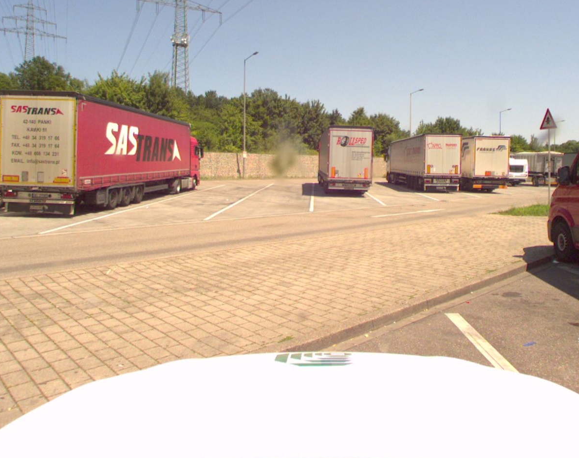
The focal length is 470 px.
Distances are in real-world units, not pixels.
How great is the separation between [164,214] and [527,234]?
1199cm

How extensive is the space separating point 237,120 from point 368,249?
44.7 metres

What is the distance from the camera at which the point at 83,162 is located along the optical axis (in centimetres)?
1564

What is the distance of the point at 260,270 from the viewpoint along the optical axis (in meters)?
6.80

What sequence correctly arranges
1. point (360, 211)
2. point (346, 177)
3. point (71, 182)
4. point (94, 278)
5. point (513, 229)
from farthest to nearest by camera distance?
point (346, 177) > point (360, 211) > point (71, 182) > point (513, 229) > point (94, 278)

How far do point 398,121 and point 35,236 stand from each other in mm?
65370

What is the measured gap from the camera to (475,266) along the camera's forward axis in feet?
23.8

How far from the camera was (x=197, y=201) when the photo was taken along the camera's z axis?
73.8 feet

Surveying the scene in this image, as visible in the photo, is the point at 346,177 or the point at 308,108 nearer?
the point at 346,177

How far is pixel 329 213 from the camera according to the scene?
18.0m

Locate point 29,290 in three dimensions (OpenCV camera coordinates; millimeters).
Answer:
(-3044, 687, 5792)

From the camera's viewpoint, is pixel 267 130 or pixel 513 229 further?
pixel 267 130

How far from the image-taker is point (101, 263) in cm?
802

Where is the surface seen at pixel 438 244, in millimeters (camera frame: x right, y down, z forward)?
(2912, 288, 9183)

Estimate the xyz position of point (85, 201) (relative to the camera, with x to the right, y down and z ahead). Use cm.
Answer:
(-716, -100, 1695)

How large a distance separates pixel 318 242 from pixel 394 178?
115 feet

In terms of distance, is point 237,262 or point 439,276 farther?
point 237,262

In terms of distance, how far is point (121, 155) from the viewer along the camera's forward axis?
18.5 metres

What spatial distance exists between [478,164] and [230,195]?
57.7 ft

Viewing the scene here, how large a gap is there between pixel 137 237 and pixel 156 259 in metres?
4.29

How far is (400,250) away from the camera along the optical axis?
28.2 ft

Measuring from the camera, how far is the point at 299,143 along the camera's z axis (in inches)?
2305

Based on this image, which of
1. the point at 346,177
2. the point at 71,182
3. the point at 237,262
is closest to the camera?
the point at 237,262
